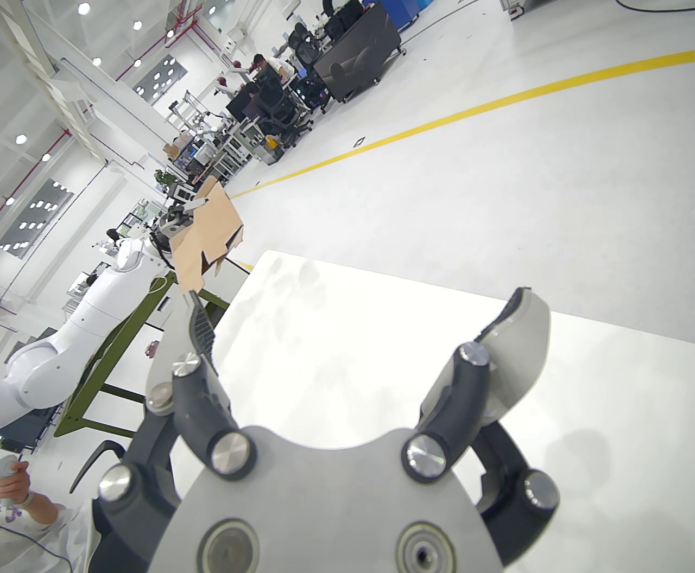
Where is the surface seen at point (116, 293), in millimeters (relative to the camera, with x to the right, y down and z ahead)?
(-471, 46, 514)

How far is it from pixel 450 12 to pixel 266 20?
3986 mm

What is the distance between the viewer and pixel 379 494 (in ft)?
0.165

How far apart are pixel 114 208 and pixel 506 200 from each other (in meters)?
7.190

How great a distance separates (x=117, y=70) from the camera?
515.9cm

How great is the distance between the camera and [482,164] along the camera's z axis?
52.39 inches

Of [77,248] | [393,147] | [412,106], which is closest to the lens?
[393,147]

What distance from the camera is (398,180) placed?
176.3cm

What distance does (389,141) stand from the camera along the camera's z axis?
7.169 feet

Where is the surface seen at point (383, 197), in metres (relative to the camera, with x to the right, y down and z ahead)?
(0.276, -0.509, 1.773)

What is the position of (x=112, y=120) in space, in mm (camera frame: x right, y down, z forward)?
(-4271, -2784, 4461)

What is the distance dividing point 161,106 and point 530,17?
7075mm

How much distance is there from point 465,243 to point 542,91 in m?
1.051

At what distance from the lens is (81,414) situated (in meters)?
0.805

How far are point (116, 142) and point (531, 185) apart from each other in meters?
7.710

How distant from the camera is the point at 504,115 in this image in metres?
1.429

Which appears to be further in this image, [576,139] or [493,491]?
[576,139]

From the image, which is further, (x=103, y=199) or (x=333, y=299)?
(x=103, y=199)

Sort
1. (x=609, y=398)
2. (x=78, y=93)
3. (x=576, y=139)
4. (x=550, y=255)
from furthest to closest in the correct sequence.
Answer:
(x=78, y=93), (x=576, y=139), (x=550, y=255), (x=609, y=398)

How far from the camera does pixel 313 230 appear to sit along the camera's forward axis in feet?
7.122

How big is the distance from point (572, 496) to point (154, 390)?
0.299m

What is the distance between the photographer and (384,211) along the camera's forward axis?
1.682 metres

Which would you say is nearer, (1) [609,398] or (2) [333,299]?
(1) [609,398]
